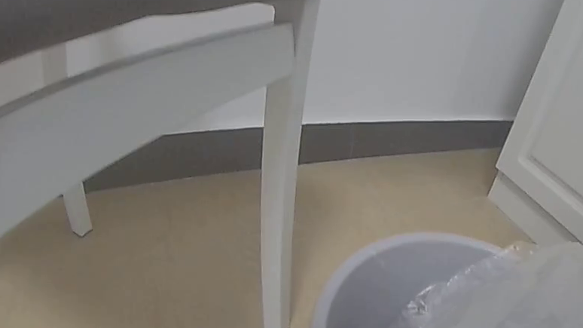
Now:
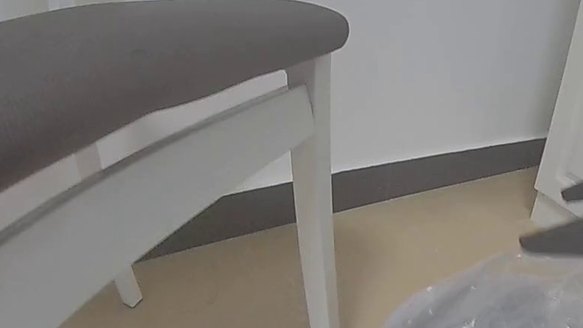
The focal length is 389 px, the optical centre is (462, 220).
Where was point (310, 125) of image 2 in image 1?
[290, 64]
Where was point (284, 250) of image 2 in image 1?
[242, 196]
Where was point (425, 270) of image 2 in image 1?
[379, 232]
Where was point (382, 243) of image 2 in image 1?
[338, 200]
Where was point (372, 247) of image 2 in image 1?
[328, 203]
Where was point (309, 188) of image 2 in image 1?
[278, 133]
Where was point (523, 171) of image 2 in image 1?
[486, 150]
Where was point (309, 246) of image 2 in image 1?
[271, 192]
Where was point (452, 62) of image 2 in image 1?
[432, 32]
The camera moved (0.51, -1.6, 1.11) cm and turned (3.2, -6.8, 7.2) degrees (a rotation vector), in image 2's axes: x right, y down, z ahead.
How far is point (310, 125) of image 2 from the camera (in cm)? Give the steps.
Match in image 1: (290, 64)
Lens distortion: too large to triangulate
Estimated depth ≈ 27.6 cm
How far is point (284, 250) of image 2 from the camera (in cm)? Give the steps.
Match in image 1: (242, 196)
Lens distortion: too large to triangulate
Estimated depth ≈ 67.8 cm
